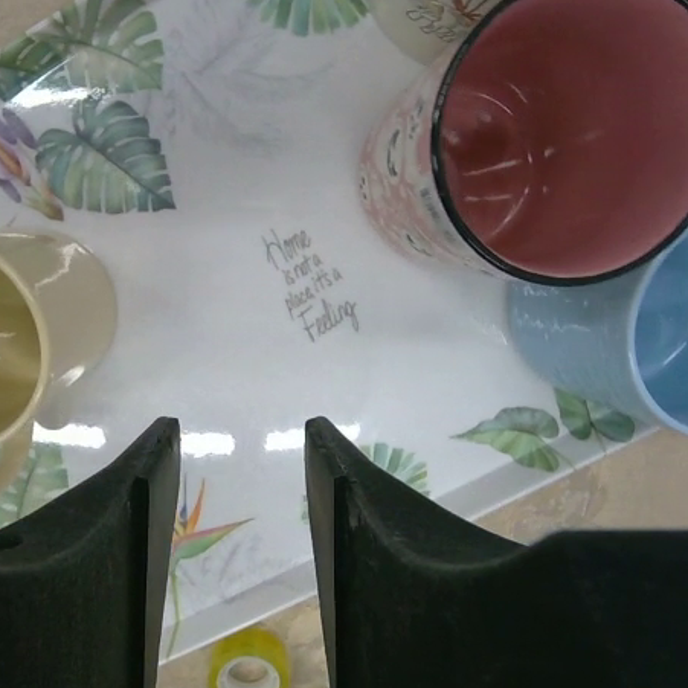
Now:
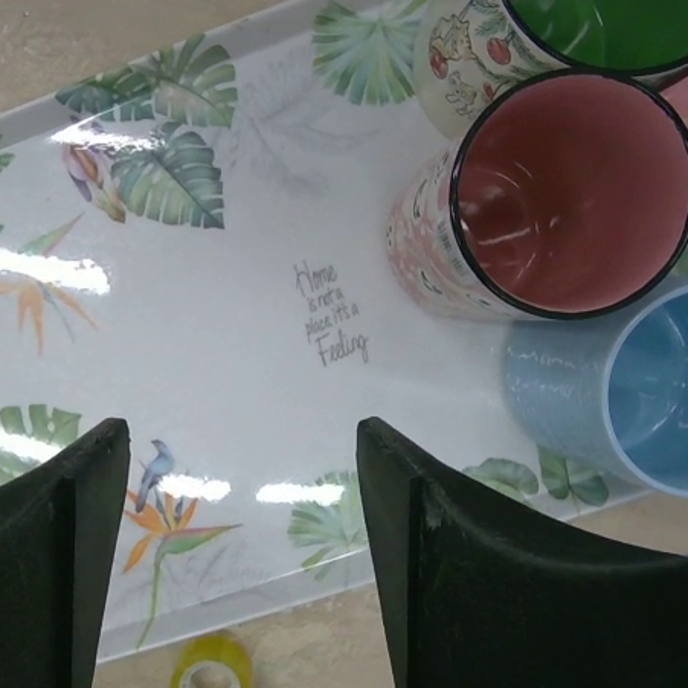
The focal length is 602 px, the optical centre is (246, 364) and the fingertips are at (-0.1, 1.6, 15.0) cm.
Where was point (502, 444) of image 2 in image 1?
[517, 391]
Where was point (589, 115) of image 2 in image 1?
[589, 24]
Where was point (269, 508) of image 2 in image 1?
[278, 498]
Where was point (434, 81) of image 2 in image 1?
out of view
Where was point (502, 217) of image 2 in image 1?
[488, 145]
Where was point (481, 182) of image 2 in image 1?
[463, 107]
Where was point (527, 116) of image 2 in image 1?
[513, 33]
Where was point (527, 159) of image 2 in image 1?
[515, 77]
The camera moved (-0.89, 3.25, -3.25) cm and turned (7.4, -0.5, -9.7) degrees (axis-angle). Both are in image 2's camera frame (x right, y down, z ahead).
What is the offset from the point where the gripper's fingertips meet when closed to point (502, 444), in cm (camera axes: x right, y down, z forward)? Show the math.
Match in image 1: (517, 391)
Lens distortion: small
With the camera's turn undone = (517, 391) rotated by (-7.4, 0.5, 9.7) degrees = (513, 517)
Disparity in y = 517 - 444 = 73 px
Pixels from centre = 517 - 364 = 153 px
Depth = (focal length * move down - pixels from centre * move ahead) / disparity = (602 * 3.25 - 153 * (-3.25)) / 73 = (1956.5 - (-497.25)) / 73 = 2453.75 / 73 = 33.6 cm
Right of the camera ≈ 14.5 cm
Down from the camera ≈ 4.5 cm
Offset = (right, down, depth) - fingertips = (14.5, 4.5, 33.6) - (-0.1, 1.6, 15.0) = (14.6, 2.9, 18.6) cm
Is that point where the fingertips would close? no
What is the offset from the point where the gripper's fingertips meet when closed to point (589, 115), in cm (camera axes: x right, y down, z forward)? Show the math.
Match in image 1: (589, 24)
Lens distortion: small
With the camera's turn undone = (589, 24) rotated by (-7.4, 0.5, 9.7) degrees = (620, 177)
Disparity in y = 177 - 115 = 62 px
Pixels from centre = 177 - 364 = -187 px
Depth = (focal length * move down - pixels from centre * move ahead) / disparity = (602 * 3.25 - (-187) * (-3.25)) / 62 = (1956.5 - 607.75) / 62 = 1348.75 / 62 = 21.8 cm
Right of the camera ≈ 12.6 cm
Down from the camera ≈ -9.2 cm
Offset = (right, down, depth) - fingertips = (12.6, -9.2, 21.8) - (-0.1, 1.6, 15.0) = (12.7, -10.8, 6.8) cm
Is that point where the fingertips would close? no
